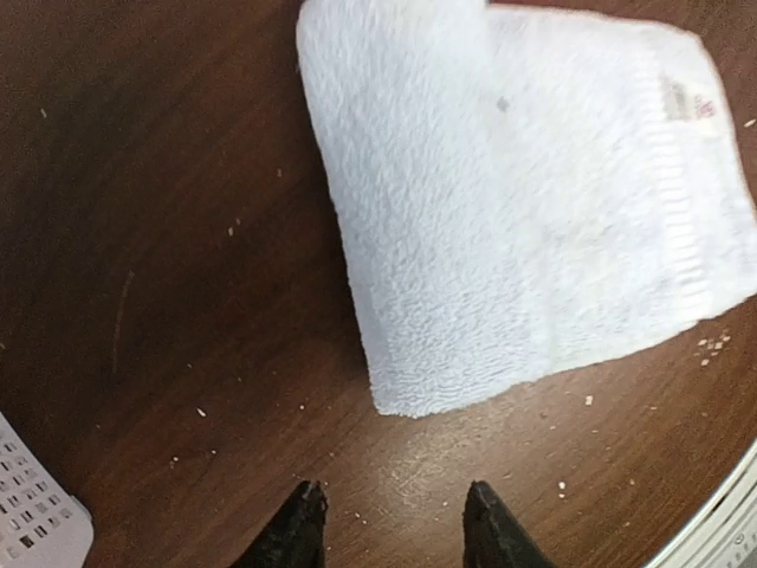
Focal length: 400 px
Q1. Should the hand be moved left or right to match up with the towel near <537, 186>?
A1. Right.

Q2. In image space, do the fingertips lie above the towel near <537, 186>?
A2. No.

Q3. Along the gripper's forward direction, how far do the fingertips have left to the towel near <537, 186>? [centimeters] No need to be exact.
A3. 11 centimeters.

